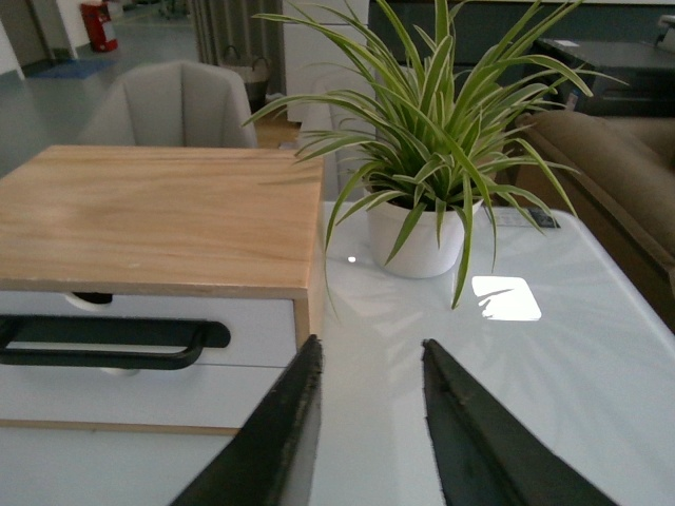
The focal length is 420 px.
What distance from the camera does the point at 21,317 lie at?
33.6cm

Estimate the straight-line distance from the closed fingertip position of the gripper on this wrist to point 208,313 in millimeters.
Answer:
253

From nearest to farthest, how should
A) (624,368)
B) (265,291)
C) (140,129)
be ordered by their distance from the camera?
(265,291)
(624,368)
(140,129)

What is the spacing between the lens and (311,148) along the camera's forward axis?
1.634 ft

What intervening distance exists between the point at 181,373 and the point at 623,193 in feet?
3.81

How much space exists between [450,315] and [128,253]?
42.8 centimetres

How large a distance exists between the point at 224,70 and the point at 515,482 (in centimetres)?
124.6

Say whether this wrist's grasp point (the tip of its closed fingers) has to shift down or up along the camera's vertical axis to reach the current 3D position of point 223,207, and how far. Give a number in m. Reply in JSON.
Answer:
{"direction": "up", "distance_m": 0.072}

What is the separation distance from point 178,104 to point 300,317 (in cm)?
103.7

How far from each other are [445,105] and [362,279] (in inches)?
11.00

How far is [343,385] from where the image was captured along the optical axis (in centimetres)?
49.9

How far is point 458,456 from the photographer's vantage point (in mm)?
77

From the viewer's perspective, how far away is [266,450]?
0.210 ft

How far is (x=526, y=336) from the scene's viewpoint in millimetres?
567

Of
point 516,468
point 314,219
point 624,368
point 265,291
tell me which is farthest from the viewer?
point 624,368

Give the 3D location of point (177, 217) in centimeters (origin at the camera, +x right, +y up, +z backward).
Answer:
(-14.9, 3.8, -38.9)

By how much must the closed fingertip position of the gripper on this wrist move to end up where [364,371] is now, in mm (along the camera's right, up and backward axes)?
(25, -117, -415)

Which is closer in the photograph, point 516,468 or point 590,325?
point 516,468

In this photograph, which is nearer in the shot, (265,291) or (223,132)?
(265,291)

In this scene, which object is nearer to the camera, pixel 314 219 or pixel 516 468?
pixel 516 468

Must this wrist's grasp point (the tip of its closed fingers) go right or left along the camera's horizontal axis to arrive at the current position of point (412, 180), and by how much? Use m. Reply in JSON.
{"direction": "right", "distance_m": 0.089}

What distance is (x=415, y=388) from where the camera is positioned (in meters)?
0.50

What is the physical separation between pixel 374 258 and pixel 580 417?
35.3 cm

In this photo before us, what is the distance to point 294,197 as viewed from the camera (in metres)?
0.42

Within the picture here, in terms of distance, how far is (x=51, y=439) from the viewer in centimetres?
42.7

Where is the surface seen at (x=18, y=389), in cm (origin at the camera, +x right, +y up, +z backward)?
(-30.2, -12.4, -39.3)

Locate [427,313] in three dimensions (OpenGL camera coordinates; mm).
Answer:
(128, -79, -600)
